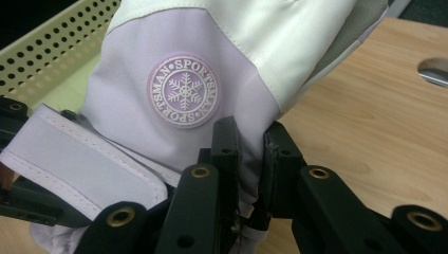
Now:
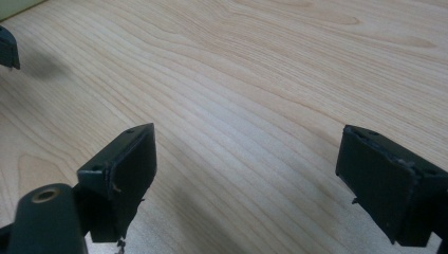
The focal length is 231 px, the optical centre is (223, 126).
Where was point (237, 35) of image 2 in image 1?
hidden
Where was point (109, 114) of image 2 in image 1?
out of view
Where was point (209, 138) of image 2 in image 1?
out of view
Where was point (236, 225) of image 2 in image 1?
out of view
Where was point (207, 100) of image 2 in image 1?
out of view
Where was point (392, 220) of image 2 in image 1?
on the gripper
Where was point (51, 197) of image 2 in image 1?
on the gripper
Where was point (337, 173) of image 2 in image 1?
out of view
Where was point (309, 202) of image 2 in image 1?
out of view
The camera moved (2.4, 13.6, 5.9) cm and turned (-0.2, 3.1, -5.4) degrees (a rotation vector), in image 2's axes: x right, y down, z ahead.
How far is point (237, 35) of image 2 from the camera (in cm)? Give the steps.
Match in image 1: hidden, so can't triangulate
Estimated depth ≈ 17.8 cm
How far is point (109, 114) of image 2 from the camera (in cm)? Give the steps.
Match in image 1: out of view, so can't triangulate
Estimated depth ≈ 14.3 cm
